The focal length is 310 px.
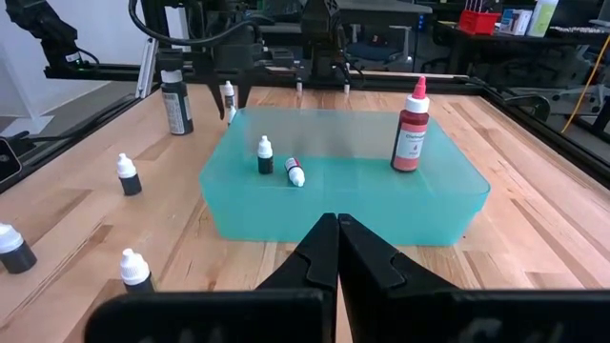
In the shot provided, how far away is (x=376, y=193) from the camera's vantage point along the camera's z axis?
10.06 inches

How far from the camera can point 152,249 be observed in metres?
0.28

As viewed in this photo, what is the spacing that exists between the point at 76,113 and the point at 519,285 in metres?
3.21

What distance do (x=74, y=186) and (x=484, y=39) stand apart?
2448 mm

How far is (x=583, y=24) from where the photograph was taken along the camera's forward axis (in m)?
2.29

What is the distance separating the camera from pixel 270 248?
28.9cm

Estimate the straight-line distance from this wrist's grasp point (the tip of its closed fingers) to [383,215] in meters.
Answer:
0.17

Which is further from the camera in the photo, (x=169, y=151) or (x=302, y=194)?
(x=169, y=151)

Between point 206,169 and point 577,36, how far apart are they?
9.359 ft

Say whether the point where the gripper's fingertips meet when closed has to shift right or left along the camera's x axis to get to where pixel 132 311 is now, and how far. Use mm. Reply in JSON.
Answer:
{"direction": "left", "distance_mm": 30}

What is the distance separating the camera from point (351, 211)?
0.878 ft

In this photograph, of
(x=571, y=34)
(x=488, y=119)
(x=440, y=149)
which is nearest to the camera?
(x=440, y=149)

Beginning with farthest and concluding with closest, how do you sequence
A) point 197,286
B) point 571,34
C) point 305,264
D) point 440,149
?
point 571,34 > point 440,149 > point 197,286 > point 305,264

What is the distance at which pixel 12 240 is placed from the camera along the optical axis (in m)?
0.24

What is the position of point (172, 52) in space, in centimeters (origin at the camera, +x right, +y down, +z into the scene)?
(-17.7, -15.6, 40.0)

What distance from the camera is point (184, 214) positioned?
32.5 cm

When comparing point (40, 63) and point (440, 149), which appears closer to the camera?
point (440, 149)

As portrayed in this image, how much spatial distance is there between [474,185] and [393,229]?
0.09 meters

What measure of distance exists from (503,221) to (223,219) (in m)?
0.29

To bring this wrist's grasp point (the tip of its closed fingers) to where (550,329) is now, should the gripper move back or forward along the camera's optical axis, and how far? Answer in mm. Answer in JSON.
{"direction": "back", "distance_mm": 73}

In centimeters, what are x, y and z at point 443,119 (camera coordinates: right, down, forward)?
(25.2, -9.9, 57.6)

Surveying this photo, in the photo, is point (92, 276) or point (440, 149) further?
point (440, 149)

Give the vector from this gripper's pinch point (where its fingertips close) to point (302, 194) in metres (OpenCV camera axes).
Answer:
(-0.016, 0.000, 0.147)

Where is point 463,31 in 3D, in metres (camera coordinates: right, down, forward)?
(1.117, -1.013, 2.210)

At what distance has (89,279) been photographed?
0.25 m

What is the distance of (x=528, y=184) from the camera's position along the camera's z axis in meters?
0.40

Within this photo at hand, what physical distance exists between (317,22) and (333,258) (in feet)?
2.09
